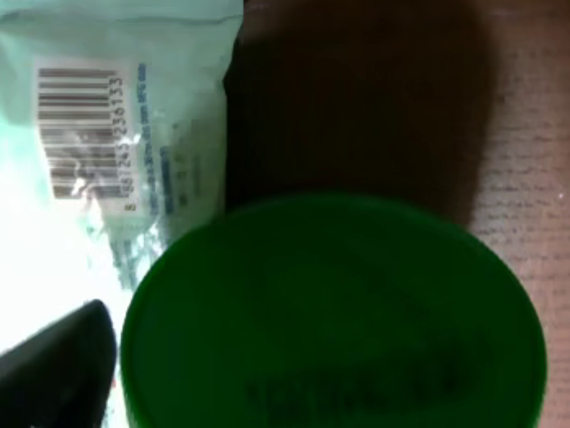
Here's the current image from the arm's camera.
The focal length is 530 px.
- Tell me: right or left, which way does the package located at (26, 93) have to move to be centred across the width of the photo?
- right
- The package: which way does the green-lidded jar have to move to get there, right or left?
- left
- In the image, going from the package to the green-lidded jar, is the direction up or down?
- down
